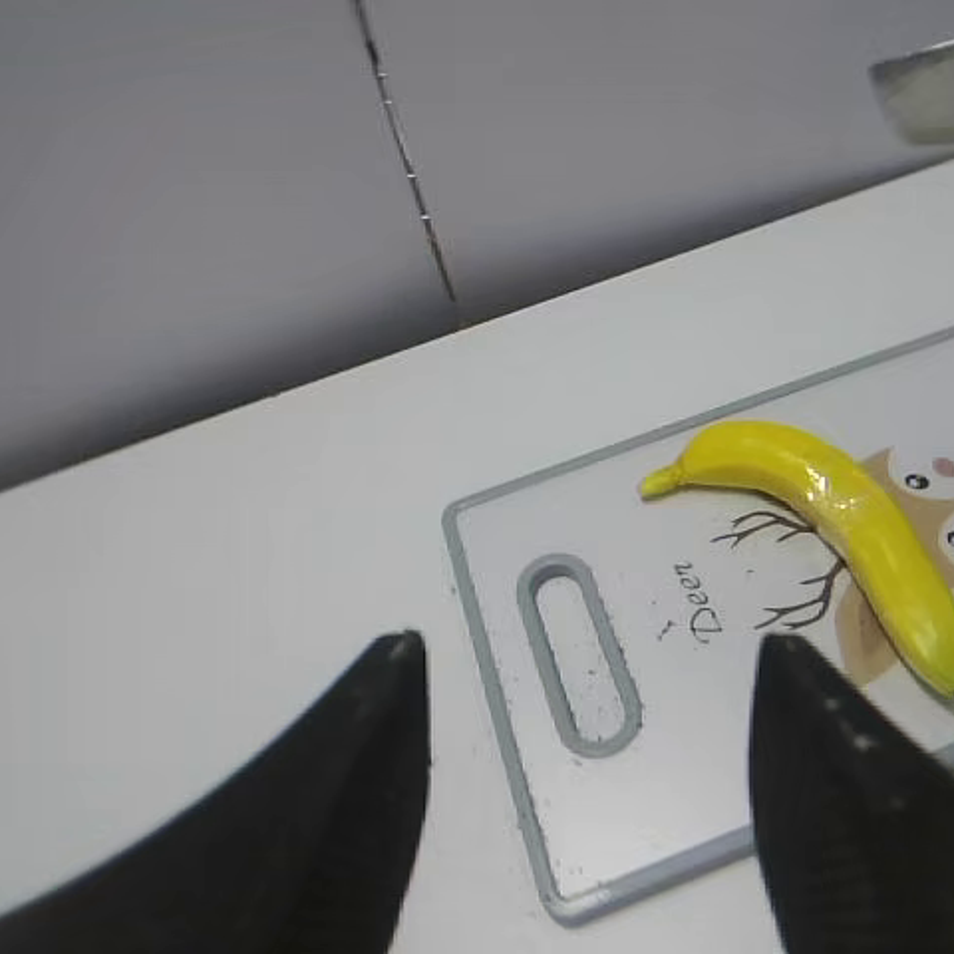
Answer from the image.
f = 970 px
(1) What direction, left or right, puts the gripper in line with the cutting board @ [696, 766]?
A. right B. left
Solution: A
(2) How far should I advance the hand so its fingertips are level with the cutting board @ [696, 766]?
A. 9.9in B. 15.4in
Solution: A
